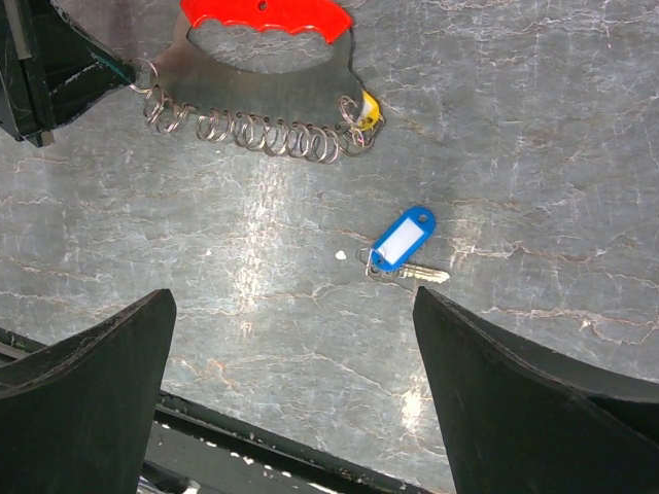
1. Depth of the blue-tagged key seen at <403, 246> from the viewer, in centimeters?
29.2 centimeters
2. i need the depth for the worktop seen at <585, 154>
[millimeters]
268 millimeters
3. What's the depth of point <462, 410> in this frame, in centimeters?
10.9 centimeters
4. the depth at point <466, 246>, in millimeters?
289 millimeters
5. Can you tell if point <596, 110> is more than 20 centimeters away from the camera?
Yes
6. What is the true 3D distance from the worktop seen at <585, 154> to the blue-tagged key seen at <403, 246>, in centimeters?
11.7 centimeters
